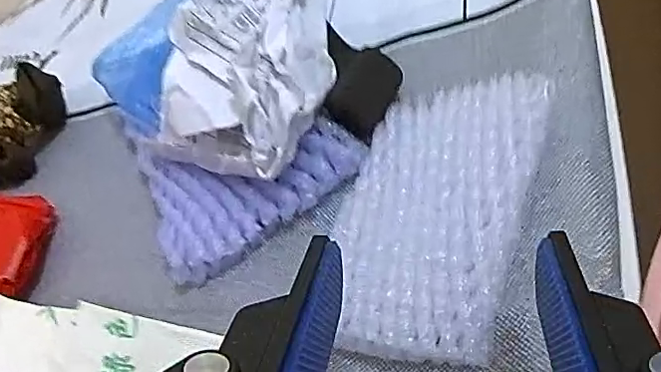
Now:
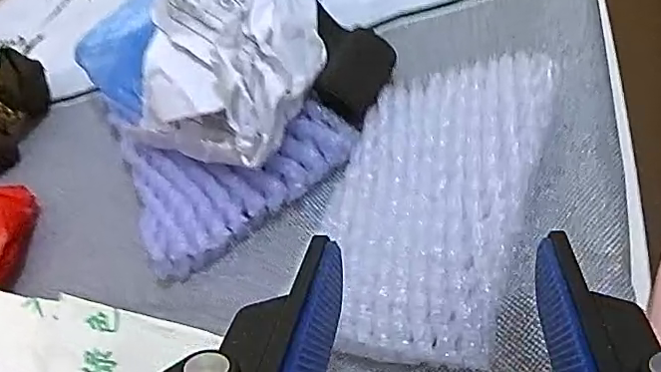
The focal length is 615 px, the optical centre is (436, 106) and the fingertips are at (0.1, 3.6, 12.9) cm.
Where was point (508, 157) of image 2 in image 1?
[507, 169]
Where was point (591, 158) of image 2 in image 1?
[584, 170]
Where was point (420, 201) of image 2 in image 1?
[425, 211]
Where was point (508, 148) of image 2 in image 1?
[507, 161]
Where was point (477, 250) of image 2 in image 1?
[477, 256]
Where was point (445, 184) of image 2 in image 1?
[448, 194]
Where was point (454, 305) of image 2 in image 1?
[456, 306]
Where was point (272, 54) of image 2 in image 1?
[286, 72]
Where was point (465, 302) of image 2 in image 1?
[466, 303]
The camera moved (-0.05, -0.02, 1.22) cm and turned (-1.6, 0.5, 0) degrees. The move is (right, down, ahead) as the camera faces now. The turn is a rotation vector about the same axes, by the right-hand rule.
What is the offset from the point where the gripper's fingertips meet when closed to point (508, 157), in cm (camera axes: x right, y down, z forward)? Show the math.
Same point in image 1: (507, 169)
Lens distortion: small
Without the rotation = (507, 169) rotated by (1.6, -0.5, 0) degrees = (501, 152)
Parallax in x = 501 - 508 = -7 px, too small to triangulate
Depth ≈ 16.6 cm
Right of the camera = (x - centre x) * depth / focal length = (508 - 436) * 16.6 / 615 = 1.9 cm
Down from the camera = (y - centre y) * depth / focal length = (157 - 106) * 16.6 / 615 = 1.4 cm
Offset = (right, down, depth) - fingertips = (1.9, 1.4, 16.6) - (0.1, 3.6, 12.9) = (1.8, -2.2, 3.7) cm
Between the fingers? no
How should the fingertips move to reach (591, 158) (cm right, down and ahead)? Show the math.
Same point in image 1: (584, 170)
Lens distortion: small
Without the rotation = (584, 170) rotated by (1.6, -0.5, 0) degrees = (578, 153)
Parallax in x = 578 - 591 = -13 px
Pixels from centre = 578 - 436 = 142 px
Depth = (focal length * move right - pixels from centre * move ahead) / parallax = (615 * (-0.05) - 142 * 1.22) / (-13) = (-30.75 - 173.24) / (-13) = -203.99 / (-13) = 15.7 cm
Right of the camera = (x - centre x) * depth / focal length = (591 - 436) * 15.7 / 615 = 4.0 cm
Down from the camera = (y - centre y) * depth / focal length = (158 - 106) * 15.7 / 615 = 1.3 cm
Offset = (right, down, depth) - fingertips = (4.0, 1.3, 15.7) - (0.1, 3.6, 12.9) = (3.9, -2.3, 2.8) cm
Between the fingers? no
